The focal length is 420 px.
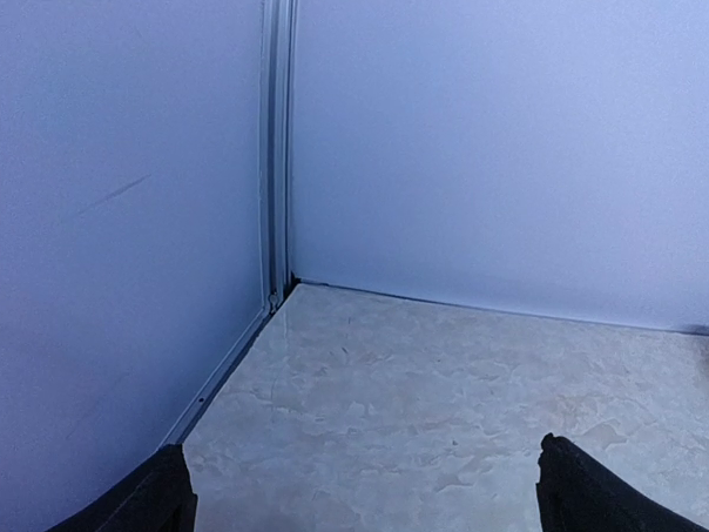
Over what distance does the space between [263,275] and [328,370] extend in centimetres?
19.2

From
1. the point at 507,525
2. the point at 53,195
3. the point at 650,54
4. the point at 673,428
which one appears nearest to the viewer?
the point at 53,195

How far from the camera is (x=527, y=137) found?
16.60 inches

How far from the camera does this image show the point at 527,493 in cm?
24.3

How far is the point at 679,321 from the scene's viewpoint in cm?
45.8

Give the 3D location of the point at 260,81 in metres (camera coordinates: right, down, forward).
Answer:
(-0.107, -0.208, 0.431)

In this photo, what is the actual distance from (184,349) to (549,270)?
421mm

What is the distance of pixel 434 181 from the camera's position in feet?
1.530

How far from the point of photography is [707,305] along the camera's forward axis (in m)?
0.437

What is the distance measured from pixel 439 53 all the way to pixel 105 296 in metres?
0.397

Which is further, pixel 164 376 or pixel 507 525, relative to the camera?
pixel 164 376

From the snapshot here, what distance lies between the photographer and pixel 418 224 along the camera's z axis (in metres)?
0.492

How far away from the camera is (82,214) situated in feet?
0.703

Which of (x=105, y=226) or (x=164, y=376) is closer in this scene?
(x=105, y=226)

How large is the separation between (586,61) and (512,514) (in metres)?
0.443

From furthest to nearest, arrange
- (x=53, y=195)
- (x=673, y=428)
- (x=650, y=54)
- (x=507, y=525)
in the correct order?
(x=650, y=54)
(x=673, y=428)
(x=507, y=525)
(x=53, y=195)

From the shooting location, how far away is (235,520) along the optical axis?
220 millimetres

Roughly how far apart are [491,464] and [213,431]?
210 millimetres

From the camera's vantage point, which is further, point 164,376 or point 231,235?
point 231,235

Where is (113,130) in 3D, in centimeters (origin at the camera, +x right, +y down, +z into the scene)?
(-15.7, -8.7, 22.9)

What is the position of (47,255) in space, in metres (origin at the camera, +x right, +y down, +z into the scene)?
(-0.173, -0.006, 0.189)

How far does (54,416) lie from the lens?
19.5 cm

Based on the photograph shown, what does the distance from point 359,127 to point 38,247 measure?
0.364 m
